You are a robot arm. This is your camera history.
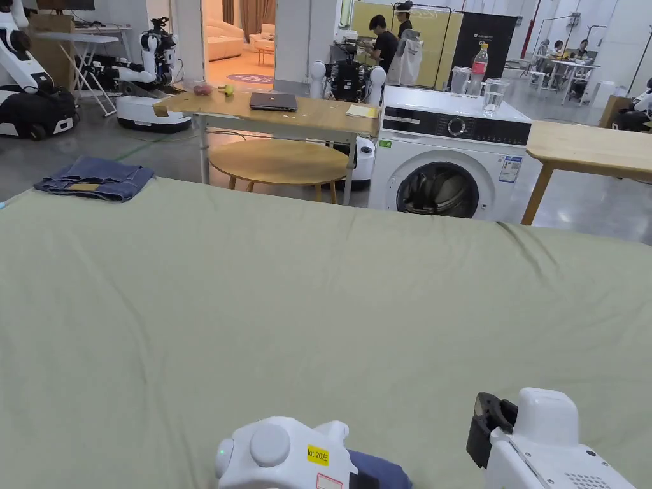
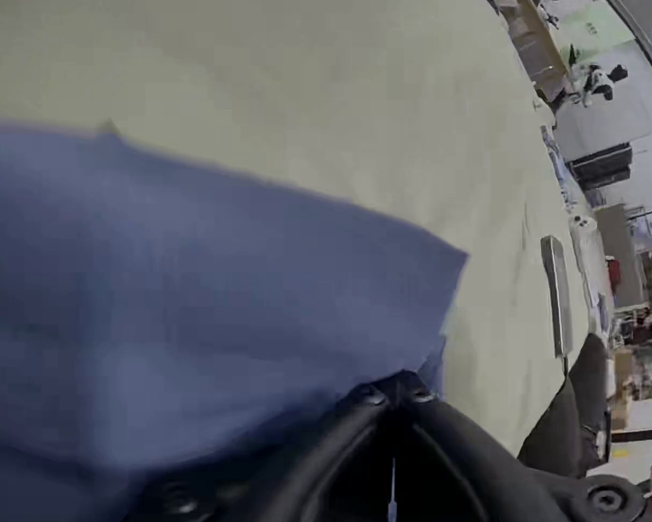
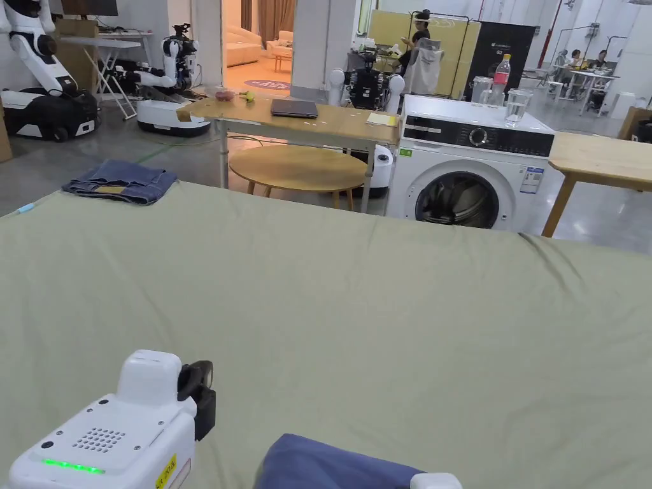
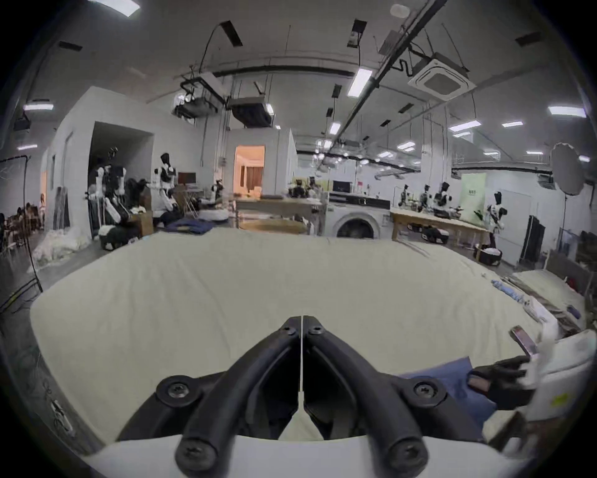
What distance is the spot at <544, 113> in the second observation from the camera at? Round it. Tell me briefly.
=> Approximately 25 in.
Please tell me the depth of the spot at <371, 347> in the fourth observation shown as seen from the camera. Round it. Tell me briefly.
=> 11 in.
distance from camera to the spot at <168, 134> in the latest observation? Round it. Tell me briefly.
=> I'd say 139 in.
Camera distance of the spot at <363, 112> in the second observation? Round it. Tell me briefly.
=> Close to 6 in.
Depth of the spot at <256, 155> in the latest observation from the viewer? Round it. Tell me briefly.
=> Roughly 240 in from the viewpoint.
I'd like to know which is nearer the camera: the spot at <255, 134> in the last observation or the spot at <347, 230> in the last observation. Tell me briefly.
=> That's the spot at <347, 230> in the last observation.
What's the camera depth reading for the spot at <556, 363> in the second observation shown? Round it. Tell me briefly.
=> Looks like 12 in.
